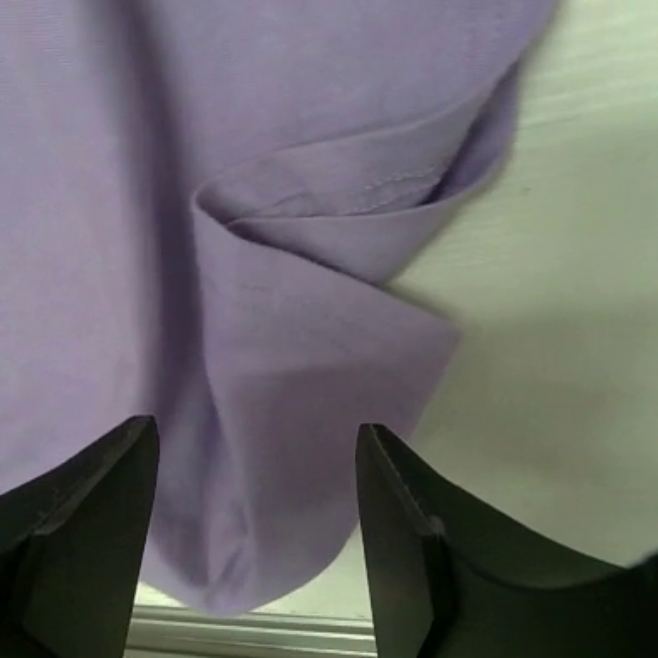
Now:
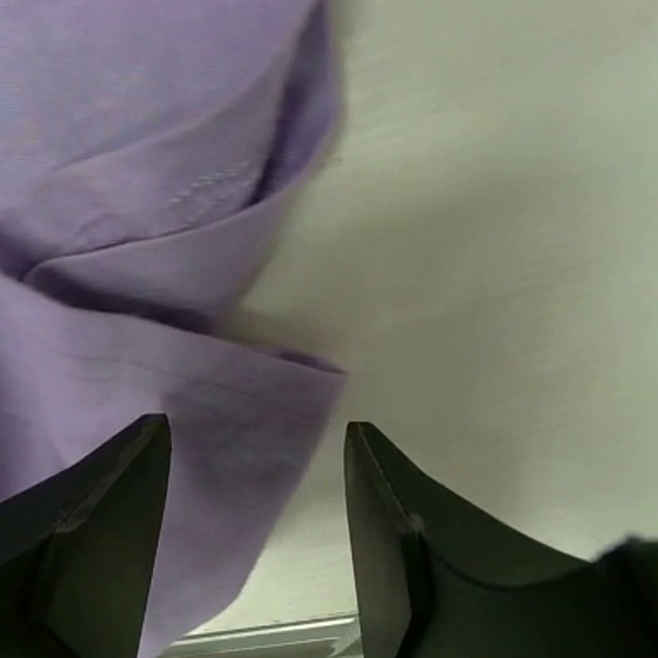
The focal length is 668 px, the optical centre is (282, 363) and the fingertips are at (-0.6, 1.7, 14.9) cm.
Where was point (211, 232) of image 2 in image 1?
[387, 219]
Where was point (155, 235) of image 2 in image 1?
[341, 213]
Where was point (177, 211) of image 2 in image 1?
[366, 197]
